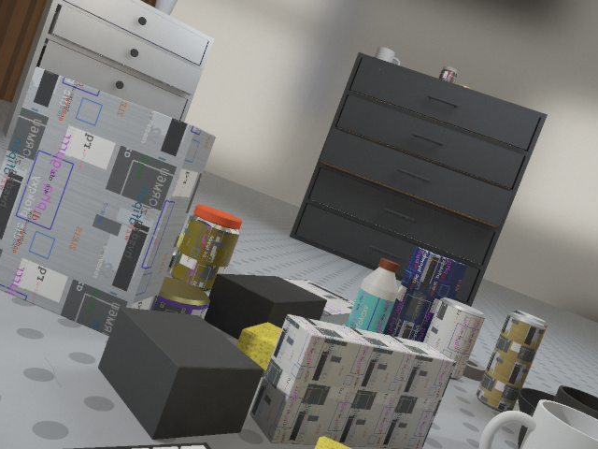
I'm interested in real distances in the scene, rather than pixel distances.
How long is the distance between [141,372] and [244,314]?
247mm

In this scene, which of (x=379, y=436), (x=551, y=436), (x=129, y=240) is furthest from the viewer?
(x=129, y=240)

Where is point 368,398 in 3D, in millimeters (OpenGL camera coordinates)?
(60, -149, -457)

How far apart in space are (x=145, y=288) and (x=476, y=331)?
1.701 ft

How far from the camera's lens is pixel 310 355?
41.5 centimetres

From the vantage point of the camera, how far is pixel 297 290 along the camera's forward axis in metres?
0.737

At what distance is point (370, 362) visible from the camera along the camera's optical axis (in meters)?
0.448

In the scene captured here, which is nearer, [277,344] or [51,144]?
[277,344]

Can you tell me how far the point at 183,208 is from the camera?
540 millimetres

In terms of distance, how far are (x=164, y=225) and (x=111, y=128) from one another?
0.337ft

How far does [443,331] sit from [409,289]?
0.086m

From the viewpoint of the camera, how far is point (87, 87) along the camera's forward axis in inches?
20.14

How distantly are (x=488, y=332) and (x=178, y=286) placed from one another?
1.097 meters

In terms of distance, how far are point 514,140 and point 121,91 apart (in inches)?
55.46

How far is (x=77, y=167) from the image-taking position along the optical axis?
51.4cm

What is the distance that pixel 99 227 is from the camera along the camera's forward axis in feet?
1.677

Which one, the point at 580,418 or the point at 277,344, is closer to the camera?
the point at 277,344

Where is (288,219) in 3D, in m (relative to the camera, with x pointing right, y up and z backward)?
(-0.059, 0.028, -2.986)

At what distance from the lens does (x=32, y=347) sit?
436 millimetres

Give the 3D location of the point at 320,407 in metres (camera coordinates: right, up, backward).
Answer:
(0.018, -0.148, -0.433)

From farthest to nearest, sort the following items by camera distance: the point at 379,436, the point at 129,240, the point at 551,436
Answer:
the point at 129,240 → the point at 379,436 → the point at 551,436

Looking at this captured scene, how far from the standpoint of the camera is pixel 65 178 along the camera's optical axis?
1.693 ft
